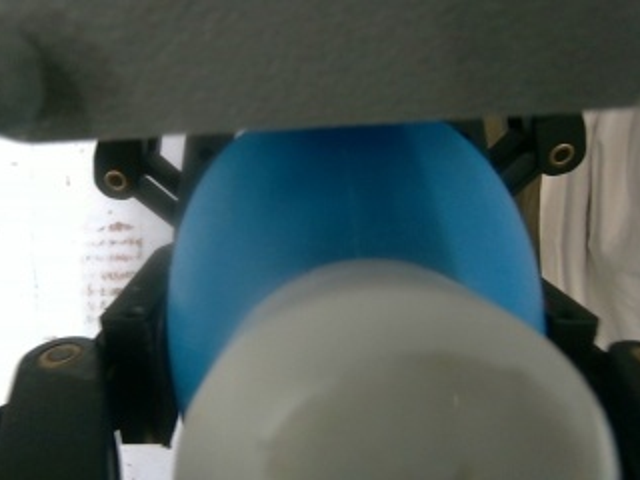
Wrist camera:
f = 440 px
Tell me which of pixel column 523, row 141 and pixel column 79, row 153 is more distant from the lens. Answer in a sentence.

Comparing pixel column 523, row 141 with pixel column 79, row 153, the object at greater depth is pixel column 79, row 153.

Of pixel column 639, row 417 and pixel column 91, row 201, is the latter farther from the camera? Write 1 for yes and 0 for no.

1

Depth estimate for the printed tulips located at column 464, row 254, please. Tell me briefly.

I can't see the printed tulips here.

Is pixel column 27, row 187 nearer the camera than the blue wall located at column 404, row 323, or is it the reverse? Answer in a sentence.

This image doesn't seem to have a blue wall in it.

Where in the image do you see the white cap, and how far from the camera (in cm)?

column 399, row 385, 4.5 cm

